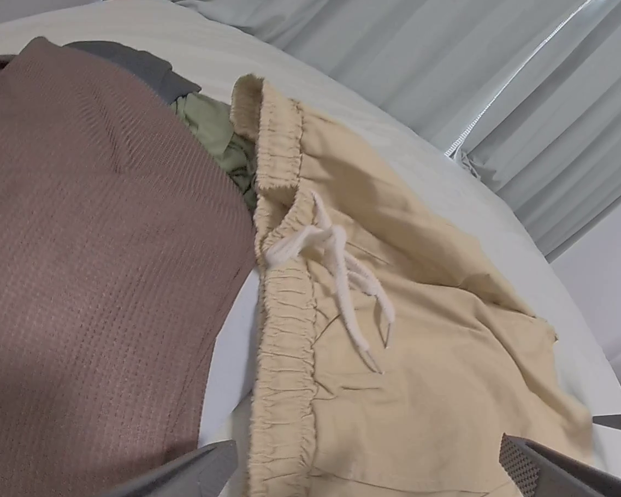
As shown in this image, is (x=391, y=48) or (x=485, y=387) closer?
(x=485, y=387)

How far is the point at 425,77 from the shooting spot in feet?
3.41

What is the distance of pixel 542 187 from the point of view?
4.406ft

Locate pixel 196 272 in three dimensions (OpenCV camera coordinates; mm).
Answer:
(-49, 9, 121)

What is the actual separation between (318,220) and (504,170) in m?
1.58

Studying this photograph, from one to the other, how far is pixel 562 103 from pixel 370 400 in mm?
1634

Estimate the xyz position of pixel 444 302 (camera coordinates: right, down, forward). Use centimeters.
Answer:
(11.9, 4.6, 23.0)

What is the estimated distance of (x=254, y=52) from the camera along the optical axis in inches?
27.62

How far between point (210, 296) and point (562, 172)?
193.4 cm

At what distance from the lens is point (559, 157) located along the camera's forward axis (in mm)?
1200

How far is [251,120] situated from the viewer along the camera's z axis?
233mm

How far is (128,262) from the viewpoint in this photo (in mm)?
104

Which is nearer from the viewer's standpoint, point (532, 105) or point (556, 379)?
point (556, 379)

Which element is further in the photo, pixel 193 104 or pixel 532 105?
pixel 532 105

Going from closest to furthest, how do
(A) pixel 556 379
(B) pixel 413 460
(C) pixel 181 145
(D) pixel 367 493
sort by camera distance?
(D) pixel 367 493, (B) pixel 413 460, (C) pixel 181 145, (A) pixel 556 379

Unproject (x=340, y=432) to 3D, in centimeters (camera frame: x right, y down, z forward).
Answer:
(1.2, 8.9, 12.0)

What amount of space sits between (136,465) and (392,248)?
21.4cm

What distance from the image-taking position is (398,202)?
19.8 centimetres

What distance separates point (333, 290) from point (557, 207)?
1.99m

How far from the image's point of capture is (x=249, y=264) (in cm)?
15.2

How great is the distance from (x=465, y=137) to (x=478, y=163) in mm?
172

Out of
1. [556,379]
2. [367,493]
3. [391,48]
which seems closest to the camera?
[367,493]

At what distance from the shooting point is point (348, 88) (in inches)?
41.08
